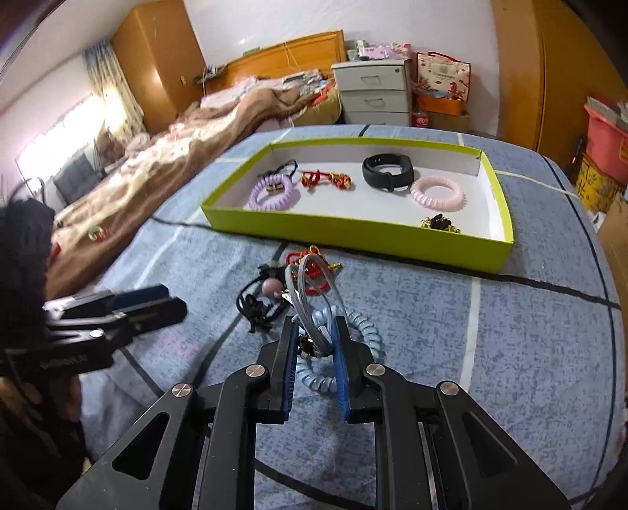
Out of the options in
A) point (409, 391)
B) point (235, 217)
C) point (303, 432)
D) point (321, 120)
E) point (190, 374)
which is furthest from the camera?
point (321, 120)

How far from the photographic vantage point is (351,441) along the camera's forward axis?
0.327ft

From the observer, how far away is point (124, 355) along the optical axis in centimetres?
15.9

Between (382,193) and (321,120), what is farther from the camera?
(321,120)

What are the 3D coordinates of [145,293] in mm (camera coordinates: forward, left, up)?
(169, 142, -25)

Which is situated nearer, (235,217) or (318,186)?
(235,217)

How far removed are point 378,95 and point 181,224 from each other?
124.1cm

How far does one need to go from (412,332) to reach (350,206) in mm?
131

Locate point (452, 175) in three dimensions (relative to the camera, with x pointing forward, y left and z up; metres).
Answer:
(0.224, -0.156, 0.098)

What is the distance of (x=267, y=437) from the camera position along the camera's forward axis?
0.354 feet

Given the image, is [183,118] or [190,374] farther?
[183,118]

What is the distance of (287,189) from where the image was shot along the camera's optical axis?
0.792 feet

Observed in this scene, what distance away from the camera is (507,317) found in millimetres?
117

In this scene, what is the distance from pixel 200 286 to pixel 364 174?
192 millimetres

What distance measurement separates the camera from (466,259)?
5.58 inches

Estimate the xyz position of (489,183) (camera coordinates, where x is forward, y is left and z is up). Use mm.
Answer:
(176, -169, 77)

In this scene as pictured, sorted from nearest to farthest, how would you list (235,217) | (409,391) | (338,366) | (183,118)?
(409,391), (338,366), (235,217), (183,118)

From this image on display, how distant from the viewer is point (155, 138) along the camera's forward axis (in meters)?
1.430

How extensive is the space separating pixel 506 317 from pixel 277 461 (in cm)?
16.4

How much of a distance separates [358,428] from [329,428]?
0.049ft

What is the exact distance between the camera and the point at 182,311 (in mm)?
145

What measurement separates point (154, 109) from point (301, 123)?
188.8 centimetres

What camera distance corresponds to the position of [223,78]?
5.321 feet
